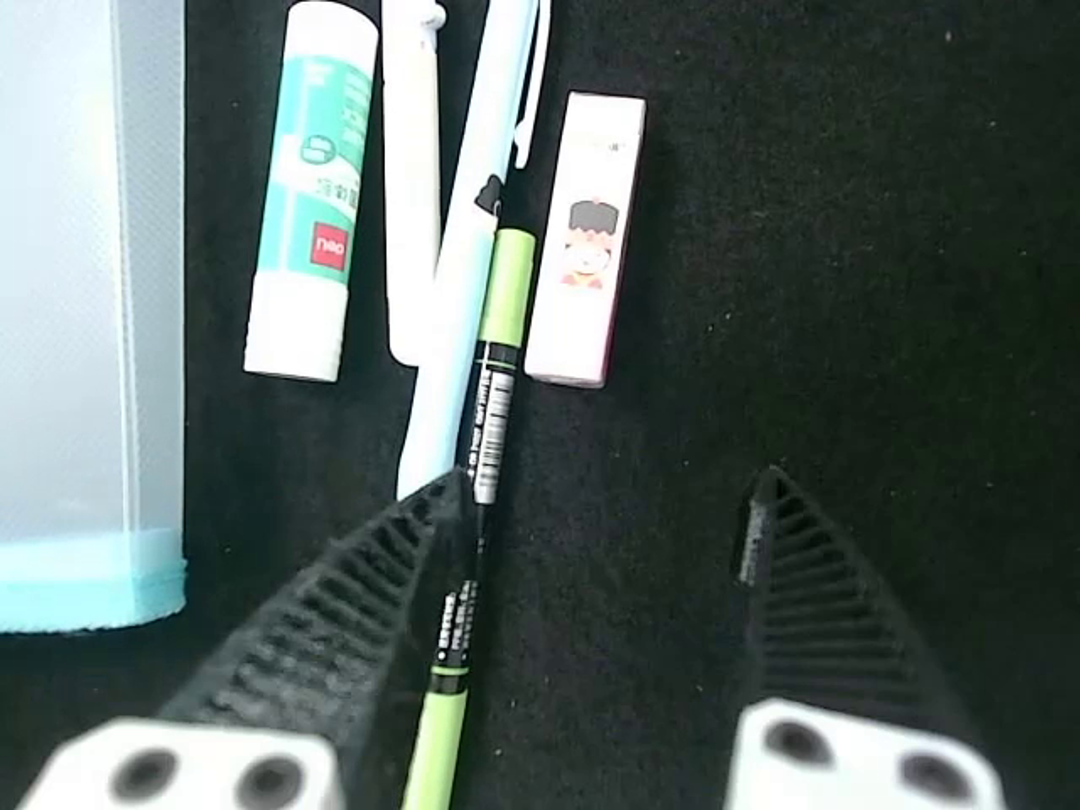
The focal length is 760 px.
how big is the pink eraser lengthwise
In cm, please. 6.0 cm
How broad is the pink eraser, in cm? 1.6 cm
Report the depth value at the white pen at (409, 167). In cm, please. 17.1 cm
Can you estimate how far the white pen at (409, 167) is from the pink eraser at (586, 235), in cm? 4.5 cm
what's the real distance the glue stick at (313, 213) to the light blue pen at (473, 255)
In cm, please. 3.6 cm
